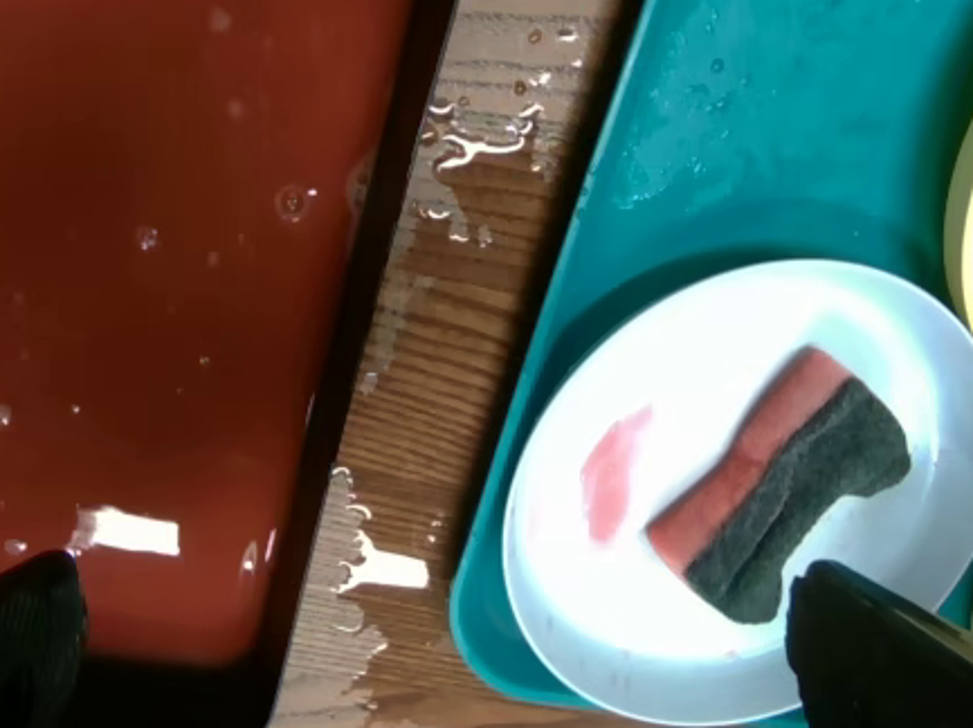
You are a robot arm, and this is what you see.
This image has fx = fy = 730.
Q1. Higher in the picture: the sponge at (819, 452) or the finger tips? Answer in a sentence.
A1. The sponge at (819, 452) is higher in the picture.

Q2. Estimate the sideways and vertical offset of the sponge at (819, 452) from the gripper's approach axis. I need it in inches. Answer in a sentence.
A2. The in-plane displacement from the gripper axis to the sponge at (819, 452) amounts to 5.0 in to the right and 2.8 in down.

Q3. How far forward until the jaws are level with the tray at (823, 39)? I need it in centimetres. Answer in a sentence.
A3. The gripper's remaining advance to be level with the tray at (823, 39) is 17.3 cm.

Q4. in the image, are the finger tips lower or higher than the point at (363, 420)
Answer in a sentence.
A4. In the image, the finger tips appear lower than the point at (363, 420).

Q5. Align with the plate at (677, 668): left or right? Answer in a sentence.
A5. With the gripper as reference, the plate at (677, 668) sits to the right.

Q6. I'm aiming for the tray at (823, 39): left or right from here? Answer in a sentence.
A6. In the photo, the tray at (823, 39) is found to the right of the gripper.

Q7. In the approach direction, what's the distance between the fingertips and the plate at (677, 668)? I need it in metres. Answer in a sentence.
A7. In the gripper's forward direction, the gap from the tips to the plate at (677, 668) measures 0.135 m.

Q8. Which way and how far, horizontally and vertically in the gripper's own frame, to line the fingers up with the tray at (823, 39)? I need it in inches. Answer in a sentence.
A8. To center the tray at (823, 39) on the tool axis, the gripper moves 4.7 in to the right and 2.2 in up.

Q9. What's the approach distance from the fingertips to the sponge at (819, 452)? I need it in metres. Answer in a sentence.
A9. In the pointing direction, the distance still to close between the jaws and the sponge at (819, 452) is 0.131 m.

